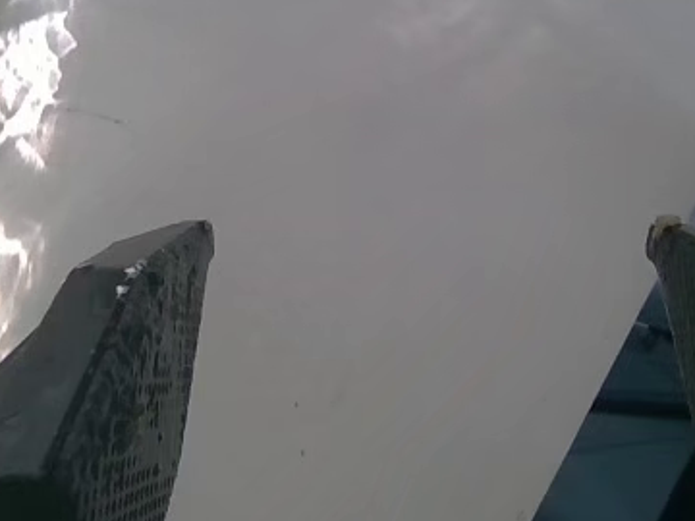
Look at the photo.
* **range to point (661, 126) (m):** 0.257
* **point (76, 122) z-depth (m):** 0.186
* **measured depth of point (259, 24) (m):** 0.215
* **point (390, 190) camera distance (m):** 0.210
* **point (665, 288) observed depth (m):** 0.102
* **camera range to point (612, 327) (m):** 0.220
